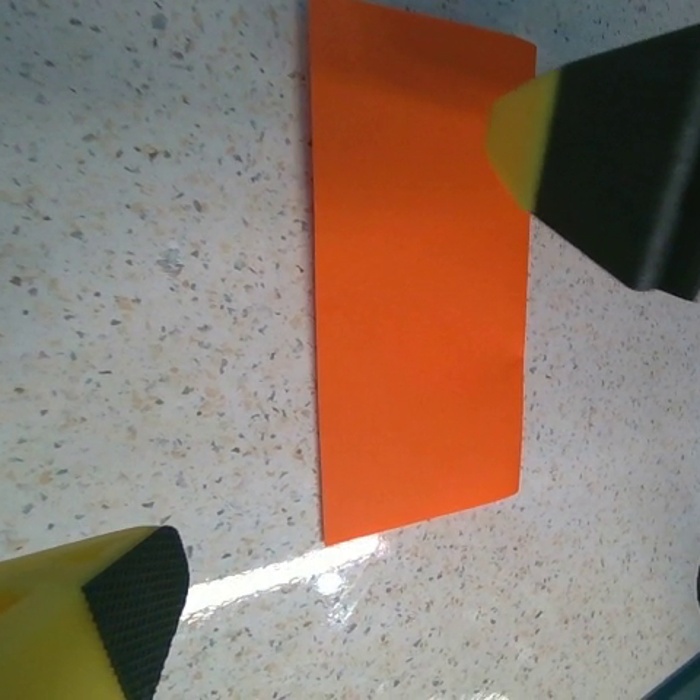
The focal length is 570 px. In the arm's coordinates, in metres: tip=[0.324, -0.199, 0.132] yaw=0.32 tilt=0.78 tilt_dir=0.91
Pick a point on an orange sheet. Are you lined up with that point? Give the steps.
Orange sheet: at (422, 234)
Spot straight below the gripper: (212, 431)
Gap right in the image: about 0.080 m
Gap up in the image: about 0.070 m
Image right, in the arm's axes = (cos(yaw), sin(yaw)) = (cos(0.32), sin(0.32)) = (0.949, 0.315)
Image up, in the arm's axes = (-sin(yaw), cos(yaw)) = (-0.315, 0.949)
Move = gap right * image right + gap up * image up = 0.080 * (0.949, 0.315) + 0.070 * (-0.315, 0.949) = (0.054, 0.092) m
New position = tip + move = (0.324, -0.199) + (0.054, 0.092) = (0.378, -0.107) m
Distance to move = sqrt(0.054^2 + 0.092^2) = 0.107 m
Lined up (within 0.02 m)? 0.107 >= 0.02, so no
